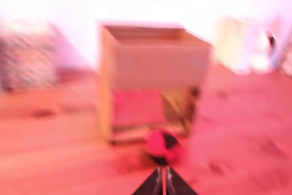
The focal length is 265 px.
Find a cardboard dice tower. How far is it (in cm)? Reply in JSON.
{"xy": [154, 62], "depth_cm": 38.9}
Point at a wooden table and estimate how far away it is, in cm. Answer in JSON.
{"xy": [269, 168], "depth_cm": 44.2}
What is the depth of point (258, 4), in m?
0.851
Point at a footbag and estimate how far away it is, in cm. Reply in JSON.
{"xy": [163, 145], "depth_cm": 40.6}
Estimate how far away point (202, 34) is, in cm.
83.0
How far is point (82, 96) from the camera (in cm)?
58.6
